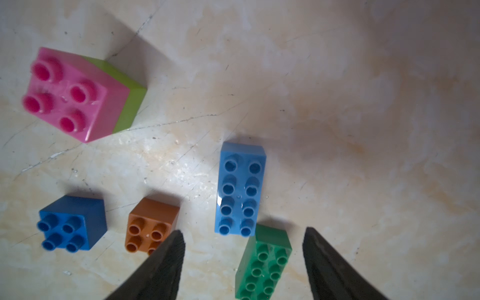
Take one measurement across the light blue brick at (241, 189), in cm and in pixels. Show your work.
Physical span: about 3.1 cm
Opposite edges: (217, 187), (260, 192)
Span in the image = sqrt((260 - 217)^2 + (192 - 187)^2) = 43 px
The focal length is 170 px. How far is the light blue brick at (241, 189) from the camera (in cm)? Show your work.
Distance = focal length * physical span / span in the image = 170 * 3.1 / 43 = 12.3 cm
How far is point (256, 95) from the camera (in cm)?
12.2
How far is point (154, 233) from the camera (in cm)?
12.8
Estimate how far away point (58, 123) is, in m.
0.08
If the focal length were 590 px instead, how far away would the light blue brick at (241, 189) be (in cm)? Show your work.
Distance = focal length * physical span / span in the image = 590 * 3.1 / 43 = 42.5 cm
